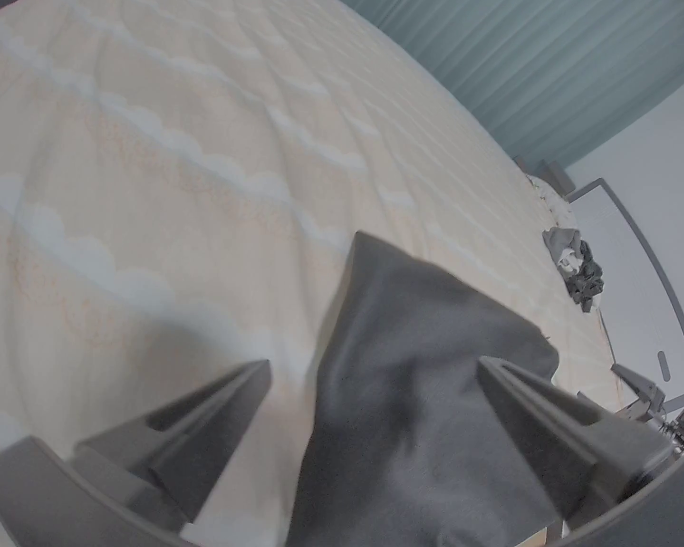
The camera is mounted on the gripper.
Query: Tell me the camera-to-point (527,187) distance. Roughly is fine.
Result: 96 cm
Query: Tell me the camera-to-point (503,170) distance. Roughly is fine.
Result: 73 cm
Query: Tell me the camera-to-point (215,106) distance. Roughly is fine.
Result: 13 cm
